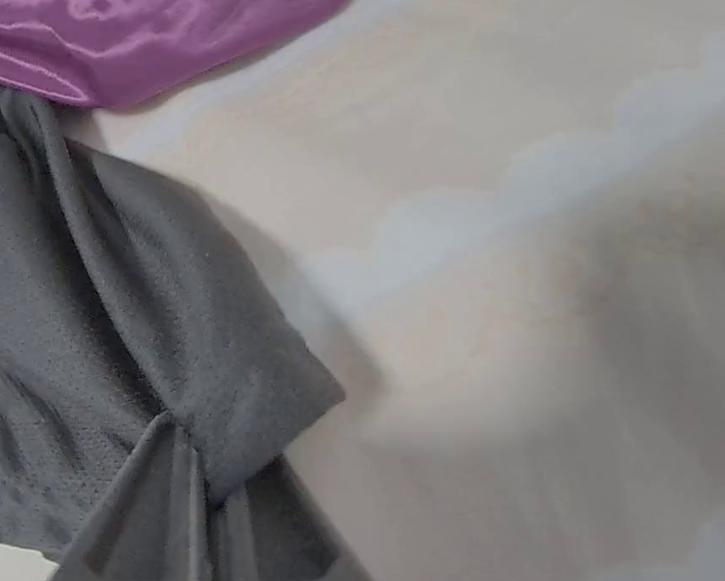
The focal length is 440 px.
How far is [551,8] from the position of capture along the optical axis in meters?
0.101

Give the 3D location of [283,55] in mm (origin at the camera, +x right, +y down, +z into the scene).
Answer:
(-20, -69, 118)

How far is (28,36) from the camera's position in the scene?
0.105 meters

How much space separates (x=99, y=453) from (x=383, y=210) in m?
0.082

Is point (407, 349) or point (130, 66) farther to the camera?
point (130, 66)

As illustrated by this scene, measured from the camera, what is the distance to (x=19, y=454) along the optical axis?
0.086 m

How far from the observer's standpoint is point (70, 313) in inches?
3.39

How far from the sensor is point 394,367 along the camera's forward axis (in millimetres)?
87

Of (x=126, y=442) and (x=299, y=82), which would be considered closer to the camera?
(x=126, y=442)

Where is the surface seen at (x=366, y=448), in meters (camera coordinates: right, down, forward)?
(0.002, 0.029, 0.084)

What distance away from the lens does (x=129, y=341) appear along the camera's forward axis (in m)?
0.086

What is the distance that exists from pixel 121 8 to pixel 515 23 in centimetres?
11.4

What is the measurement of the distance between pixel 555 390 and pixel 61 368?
0.098 meters

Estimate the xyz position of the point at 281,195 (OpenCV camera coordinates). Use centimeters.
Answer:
(-1.9, -2.2, 10.4)

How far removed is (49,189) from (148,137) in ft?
0.122

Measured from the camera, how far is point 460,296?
0.088m

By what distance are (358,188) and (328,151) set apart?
14mm

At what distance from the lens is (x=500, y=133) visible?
0.096 metres

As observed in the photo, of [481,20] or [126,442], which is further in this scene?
[481,20]

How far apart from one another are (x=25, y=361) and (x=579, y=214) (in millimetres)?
124

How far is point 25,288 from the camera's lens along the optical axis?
0.086 metres
